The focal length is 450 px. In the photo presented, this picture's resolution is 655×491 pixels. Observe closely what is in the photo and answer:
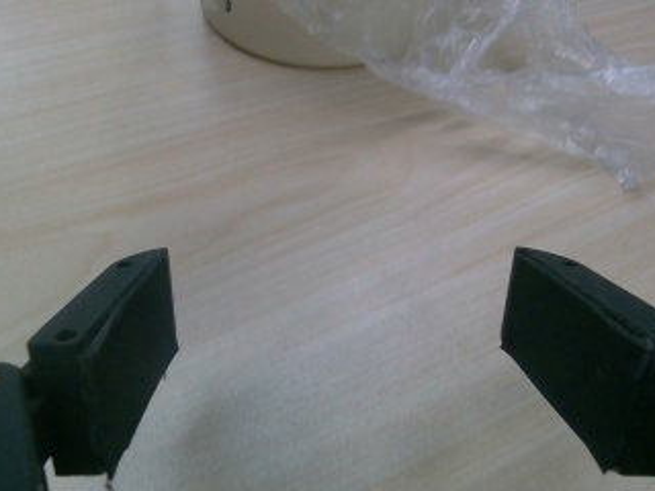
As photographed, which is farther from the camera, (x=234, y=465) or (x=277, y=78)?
(x=277, y=78)

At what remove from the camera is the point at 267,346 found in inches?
5.50

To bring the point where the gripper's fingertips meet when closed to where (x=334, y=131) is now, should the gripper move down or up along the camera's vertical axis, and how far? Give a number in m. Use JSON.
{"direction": "up", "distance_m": 0.057}

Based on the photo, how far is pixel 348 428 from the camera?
12.9cm

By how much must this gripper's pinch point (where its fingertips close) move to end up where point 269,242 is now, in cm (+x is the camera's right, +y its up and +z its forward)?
(-2.3, 0.9, 4.7)

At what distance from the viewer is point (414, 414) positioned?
13.3cm

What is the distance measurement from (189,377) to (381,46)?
16.9cm

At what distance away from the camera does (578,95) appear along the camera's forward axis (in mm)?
218

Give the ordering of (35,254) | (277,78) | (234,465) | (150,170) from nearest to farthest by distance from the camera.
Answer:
(234,465) → (35,254) → (150,170) → (277,78)

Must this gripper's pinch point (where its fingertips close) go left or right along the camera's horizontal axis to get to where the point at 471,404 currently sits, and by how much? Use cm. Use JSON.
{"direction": "right", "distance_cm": 4.2}

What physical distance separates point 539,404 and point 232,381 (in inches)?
3.66

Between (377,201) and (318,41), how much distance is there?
87 millimetres

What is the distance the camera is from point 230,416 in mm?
127

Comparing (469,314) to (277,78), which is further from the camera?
(277,78)

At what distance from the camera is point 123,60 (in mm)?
210

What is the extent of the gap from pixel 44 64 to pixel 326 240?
0.546 feet

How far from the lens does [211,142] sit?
185mm

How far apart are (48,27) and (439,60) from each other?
0.202m

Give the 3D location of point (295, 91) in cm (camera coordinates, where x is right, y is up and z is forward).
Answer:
(-1.5, 7.2, 20.7)

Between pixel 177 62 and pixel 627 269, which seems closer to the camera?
pixel 627 269

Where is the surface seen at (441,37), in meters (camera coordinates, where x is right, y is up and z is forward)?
(0.055, 0.101, 0.220)

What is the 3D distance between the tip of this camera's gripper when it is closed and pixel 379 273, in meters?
0.047

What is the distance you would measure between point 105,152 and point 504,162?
167 mm

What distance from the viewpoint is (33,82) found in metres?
0.196

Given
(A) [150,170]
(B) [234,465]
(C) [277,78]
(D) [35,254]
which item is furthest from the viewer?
(C) [277,78]

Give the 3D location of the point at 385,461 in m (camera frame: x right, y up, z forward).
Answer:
(0.016, -0.060, 0.125)

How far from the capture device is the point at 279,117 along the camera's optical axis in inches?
7.74
